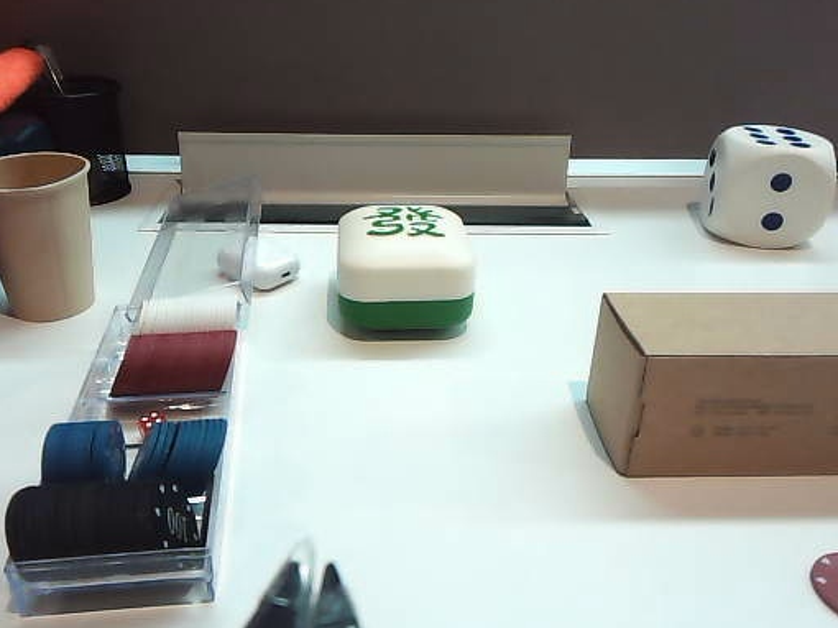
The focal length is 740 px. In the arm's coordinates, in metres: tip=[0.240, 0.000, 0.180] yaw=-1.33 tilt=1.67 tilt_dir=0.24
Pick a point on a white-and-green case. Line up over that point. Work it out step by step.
White-and-green case: at (406, 270)
Spot straight below the gripper: below the picture
Gap right in the picture ≈ 0.021 m
Gap up in the picture ≈ 0.344 m
Picture right, in the arm's axes = (cos(yaw), sin(yaw)) = (cos(-1.33), sin(-1.33)) = (0.238, -0.971)
Picture up, in the arm's axes = (-sin(yaw), cos(yaw)) = (0.971, 0.238)
Move = gap right * picture right + gap up * picture up = 0.021 * (0.238, -0.971) + 0.344 * (0.971, 0.238) = (0.339, 0.061) m
Target = tip + move = (0.240, 0.000) + (0.339, 0.061) = (0.579, 0.061) m
Length of the move = sqrt(0.339^2 + 0.061^2) = 0.344 m
Already lined up (within 0.02 m)? 0.344 >= 0.02, so no
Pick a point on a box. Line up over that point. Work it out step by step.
Box: at (751, 383)
Spot straight below the gripper: below the picture
Gap right in the picture ≈ 0.172 m
Gap up in the picture ≈ 0.224 m
Picture right, in the arm's axes = (cos(yaw), sin(yaw)) = (cos(-1.33), sin(-1.33)) = (0.238, -0.971)
Picture up, in the arm's axes = (-sin(yaw), cos(yaw)) = (0.971, 0.238)
Move = gap right * picture right + gap up * picture up = 0.172 * (0.238, -0.971) + 0.224 * (0.971, 0.238) = (0.258, -0.114) m
Target = tip + move = (0.240, 0.000) + (0.258, -0.114) = (0.498, -0.114) m
Length of the move = sqrt(0.258^2 + (-0.114)^2) = 0.282 m
Already lined up (within 0.02 m)? 0.282 >= 0.02, so no
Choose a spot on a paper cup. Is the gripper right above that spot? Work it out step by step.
Paper cup: at (28, 235)
Spot straight below the gripper: below the picture
Gap right in the picture ≈ -0.208 m
Gap up in the picture ≈ 0.357 m
Picture right, in the arm's axes = (cos(yaw), sin(yaw)) = (cos(-1.33), sin(-1.33)) = (0.238, -0.971)
Picture up, in the arm's axes = (-sin(yaw), cos(yaw)) = (0.971, 0.238)
Move = gap right * picture right + gap up * picture up = -0.208 * (0.238, -0.971) + 0.357 * (0.971, 0.238) = (0.297, 0.287) m
Target = tip + move = (0.240, 0.000) + (0.297, 0.287) = (0.537, 0.287) m
Length of the move = sqrt(0.297^2 + 0.287^2) = 0.413 m
Lined up (within 0.02 m)? 0.413 >= 0.02, so no
